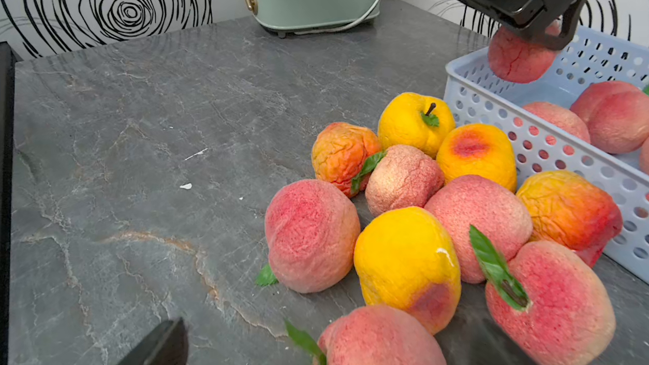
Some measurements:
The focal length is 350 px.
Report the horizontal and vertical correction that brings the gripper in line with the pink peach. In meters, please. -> Shift 0.179 metres right and 0.004 metres up.
